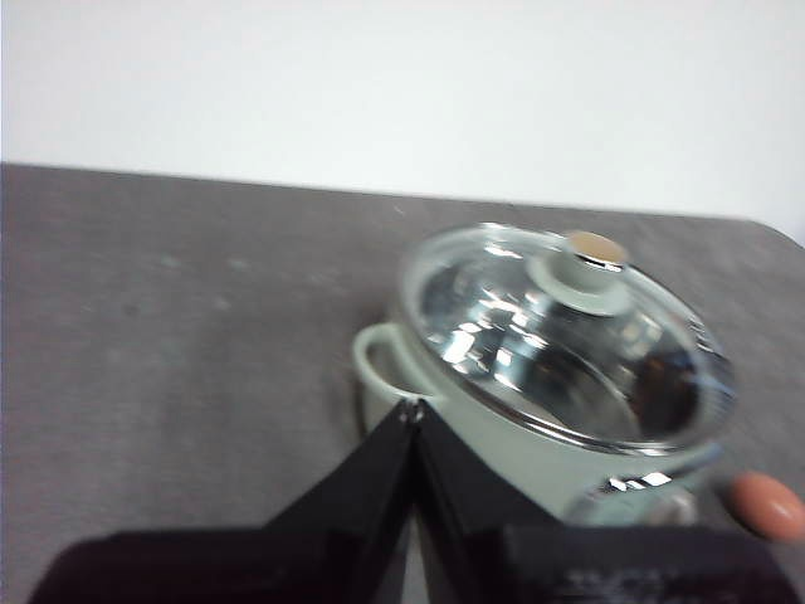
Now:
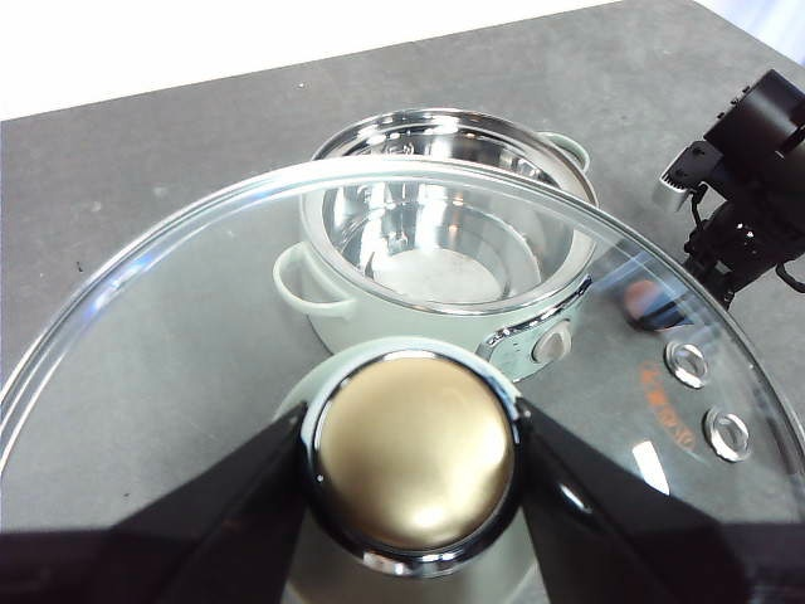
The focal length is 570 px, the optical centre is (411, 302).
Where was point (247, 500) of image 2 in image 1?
on the gripper
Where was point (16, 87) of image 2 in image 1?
[134, 143]
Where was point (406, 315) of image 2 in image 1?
[499, 428]
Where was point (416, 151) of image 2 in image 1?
[517, 275]
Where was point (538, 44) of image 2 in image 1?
[629, 232]
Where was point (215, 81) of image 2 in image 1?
[317, 189]
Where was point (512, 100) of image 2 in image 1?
hidden
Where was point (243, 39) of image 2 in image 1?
[355, 159]
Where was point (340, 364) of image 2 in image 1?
moved
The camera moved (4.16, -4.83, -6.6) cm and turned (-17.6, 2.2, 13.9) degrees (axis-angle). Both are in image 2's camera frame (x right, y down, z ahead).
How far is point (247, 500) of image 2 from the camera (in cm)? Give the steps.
Same point in image 1: it moves with the camera, so can't triangulate
Depth ~ 8.8 cm
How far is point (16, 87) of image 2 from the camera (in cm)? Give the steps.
Same point in image 1: (134, 143)
Lens distortion: small
Corrected for the turn = (134, 143) rotated by (17.6, -2.2, -13.9) degrees = (10, 16)
Disparity in y = 16 - 87 = -71 px
Pixels from centre = 16 - 302 = -286 px
Depth = (focal length * move down - pixels from centre * move ahead) / disparity = (570 * (-4.83) - (-286) * (-6.6)) / (-71) = (-2753.1 - 1887.6) / (-71) = -4640.7 / (-71) = 65.4 cm
